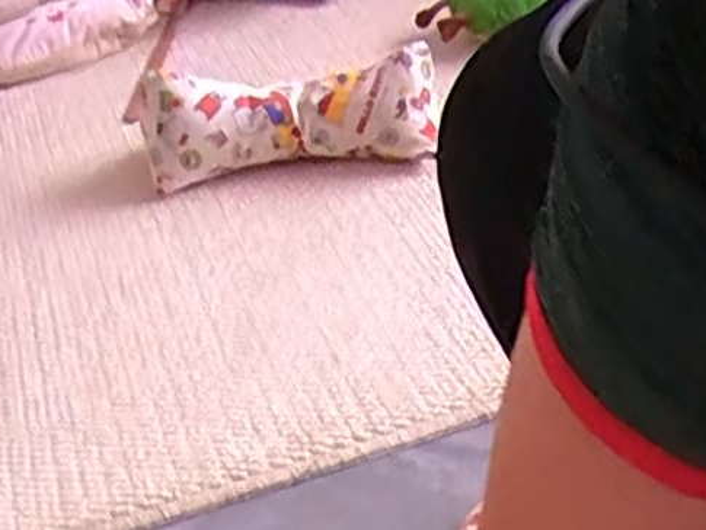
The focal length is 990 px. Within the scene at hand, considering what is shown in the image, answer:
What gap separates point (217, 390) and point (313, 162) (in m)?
0.360

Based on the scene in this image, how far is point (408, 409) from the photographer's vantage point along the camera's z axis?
31.16 inches

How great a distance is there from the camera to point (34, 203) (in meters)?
1.133

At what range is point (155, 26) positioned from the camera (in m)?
1.581

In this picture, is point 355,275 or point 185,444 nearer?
point 185,444

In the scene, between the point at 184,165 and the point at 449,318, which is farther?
the point at 184,165

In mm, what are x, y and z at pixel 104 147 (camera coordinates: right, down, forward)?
(-342, -161, 1357)

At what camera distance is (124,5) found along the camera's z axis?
5.252ft

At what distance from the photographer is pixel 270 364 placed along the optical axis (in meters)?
0.846

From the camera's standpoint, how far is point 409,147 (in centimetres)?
109.7

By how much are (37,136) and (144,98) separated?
10.33 inches

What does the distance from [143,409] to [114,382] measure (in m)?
0.052

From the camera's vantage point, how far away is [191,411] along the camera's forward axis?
811mm

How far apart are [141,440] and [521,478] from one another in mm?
511

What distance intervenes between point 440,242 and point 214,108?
0.306 m

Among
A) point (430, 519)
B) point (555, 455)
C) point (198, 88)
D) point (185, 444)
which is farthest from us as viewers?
point (198, 88)

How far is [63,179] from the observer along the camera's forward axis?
1.185 m

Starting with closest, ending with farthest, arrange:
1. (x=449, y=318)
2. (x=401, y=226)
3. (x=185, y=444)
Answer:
(x=185, y=444) → (x=449, y=318) → (x=401, y=226)

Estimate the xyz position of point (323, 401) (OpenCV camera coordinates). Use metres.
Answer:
(-0.024, 0.111, 0.807)

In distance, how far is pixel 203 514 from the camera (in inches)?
28.67

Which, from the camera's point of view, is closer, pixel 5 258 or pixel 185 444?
pixel 185 444

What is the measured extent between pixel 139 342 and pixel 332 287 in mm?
187

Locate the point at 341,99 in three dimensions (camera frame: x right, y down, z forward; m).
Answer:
(-0.013, -0.184, 1.104)
